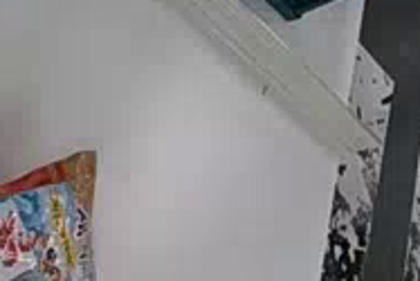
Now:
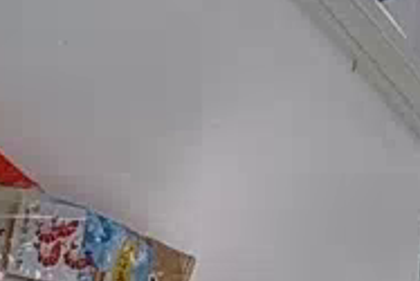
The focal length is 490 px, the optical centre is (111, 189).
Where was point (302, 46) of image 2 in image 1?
[213, 80]
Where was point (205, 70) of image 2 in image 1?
[119, 124]
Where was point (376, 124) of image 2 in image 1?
[285, 141]
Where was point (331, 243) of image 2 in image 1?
[238, 258]
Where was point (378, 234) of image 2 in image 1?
[283, 242]
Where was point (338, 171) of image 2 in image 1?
[246, 192]
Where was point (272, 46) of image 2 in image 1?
[184, 87]
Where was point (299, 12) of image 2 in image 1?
[211, 48]
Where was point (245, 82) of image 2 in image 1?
[158, 127]
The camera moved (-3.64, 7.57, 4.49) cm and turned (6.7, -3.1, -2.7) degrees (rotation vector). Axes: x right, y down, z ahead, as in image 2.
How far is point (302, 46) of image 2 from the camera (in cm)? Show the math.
In image 1: (213, 80)
Lens distortion: small
Without the rotation = (213, 80) rotated by (-6.7, 3.1, 2.7) degrees = (243, 143)
Parallax in y = 143 - 46 = 97 px
Pixels from centre = 143 - 189 = -46 px
Depth = (focal length * move down - pixels from centre * move ahead) / parallax = (490 * 7.57 - (-46) * 4.49) / 97 = (3709.3 - (-206.54)) / 97 = 3915.84 / 97 = 40.4 cm
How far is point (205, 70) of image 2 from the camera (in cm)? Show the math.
In image 1: (119, 124)
Lens distortion: small
Without the rotation = (119, 124) rotated by (-6.7, 3.1, 2.7) degrees = (147, 183)
Parallax in y = 183 - 70 = 113 px
Pixels from centre = 183 - 189 = -6 px
Depth = (focal length * move down - pixels from centre * move ahead) / parallax = (490 * 7.57 - (-6) * 4.49) / 113 = (3709.3 - (-26.94)) / 113 = 3736.24 / 113 = 33.1 cm
